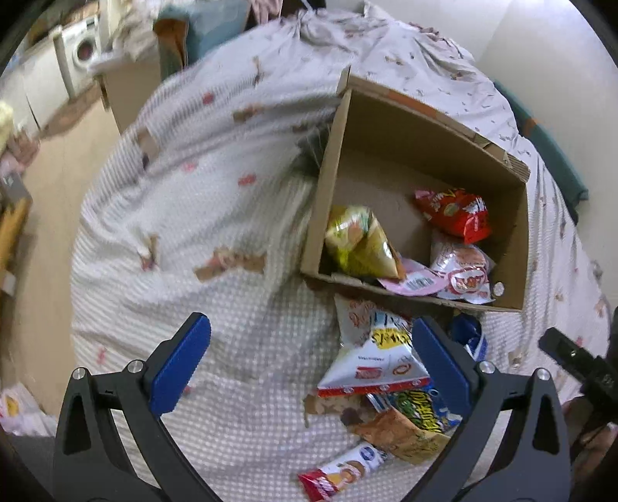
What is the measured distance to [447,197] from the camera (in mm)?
269

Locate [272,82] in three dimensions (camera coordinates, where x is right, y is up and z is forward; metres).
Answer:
(-0.071, 0.314, 0.368)

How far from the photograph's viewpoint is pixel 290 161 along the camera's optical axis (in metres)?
0.31

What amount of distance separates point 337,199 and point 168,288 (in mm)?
212

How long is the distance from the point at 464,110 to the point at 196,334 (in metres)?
0.92

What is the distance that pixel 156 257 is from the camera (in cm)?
22.5

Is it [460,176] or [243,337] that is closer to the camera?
[243,337]

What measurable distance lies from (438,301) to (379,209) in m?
0.14

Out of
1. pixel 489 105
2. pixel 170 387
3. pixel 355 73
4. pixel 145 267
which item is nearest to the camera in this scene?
pixel 170 387

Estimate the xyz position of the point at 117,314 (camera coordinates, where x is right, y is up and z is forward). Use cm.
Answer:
(-19.3, -6.7, 17.4)

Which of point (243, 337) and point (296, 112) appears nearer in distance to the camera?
point (243, 337)

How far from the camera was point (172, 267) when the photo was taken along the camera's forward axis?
222 mm

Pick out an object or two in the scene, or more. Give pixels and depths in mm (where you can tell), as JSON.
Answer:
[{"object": "yellow-green bag", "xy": [357, 241], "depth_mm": 215}, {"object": "white bag", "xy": [370, 354], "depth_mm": 170}, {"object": "open cardboard box", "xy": [327, 184], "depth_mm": 191}, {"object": "small biscuit pack", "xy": [342, 472]}, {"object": "washing machine", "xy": [79, 65]}, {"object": "white patterned bedspread", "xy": [192, 232], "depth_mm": 241}]

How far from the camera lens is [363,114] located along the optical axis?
0.22 metres

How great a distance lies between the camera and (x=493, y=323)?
0.26 metres

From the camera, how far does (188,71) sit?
27.1cm

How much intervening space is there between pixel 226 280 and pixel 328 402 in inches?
6.11

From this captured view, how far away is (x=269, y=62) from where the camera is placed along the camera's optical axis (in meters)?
0.39
